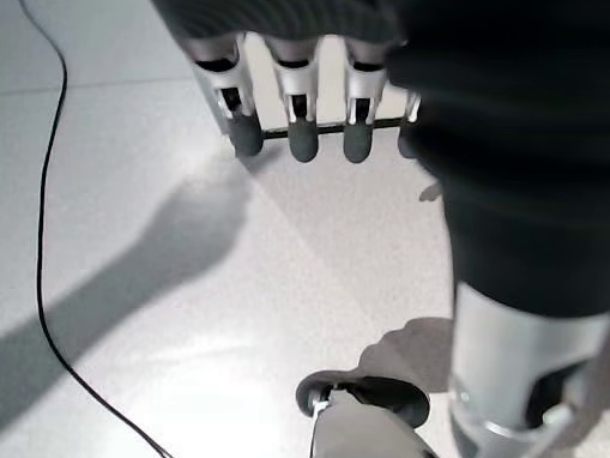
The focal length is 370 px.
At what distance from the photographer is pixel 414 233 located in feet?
1.95

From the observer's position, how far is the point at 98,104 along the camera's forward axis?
0.75 meters

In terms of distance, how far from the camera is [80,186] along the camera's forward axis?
0.68 m

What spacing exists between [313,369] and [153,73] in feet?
2.04

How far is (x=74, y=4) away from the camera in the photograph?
0.85 m

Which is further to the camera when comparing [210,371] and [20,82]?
[20,82]

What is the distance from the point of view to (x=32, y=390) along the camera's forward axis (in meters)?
0.56

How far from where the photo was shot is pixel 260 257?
0.60 meters

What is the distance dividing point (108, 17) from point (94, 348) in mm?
649

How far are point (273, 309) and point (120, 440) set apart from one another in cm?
28.5

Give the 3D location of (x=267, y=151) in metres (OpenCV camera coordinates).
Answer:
(-0.063, -0.132, 0.677)

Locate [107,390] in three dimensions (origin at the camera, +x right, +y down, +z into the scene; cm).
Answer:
(-29.4, 24.2, 54.4)

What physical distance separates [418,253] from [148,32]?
2.209ft

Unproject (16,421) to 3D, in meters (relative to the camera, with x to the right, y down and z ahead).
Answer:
(-0.424, 0.285, 0.540)

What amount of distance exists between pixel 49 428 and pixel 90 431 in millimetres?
62

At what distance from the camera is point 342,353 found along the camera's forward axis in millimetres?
528

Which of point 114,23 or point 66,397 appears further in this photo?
point 114,23

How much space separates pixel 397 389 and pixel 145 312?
0.40m

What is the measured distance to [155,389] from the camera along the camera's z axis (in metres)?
0.54

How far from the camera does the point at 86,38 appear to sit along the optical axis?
81.0 centimetres
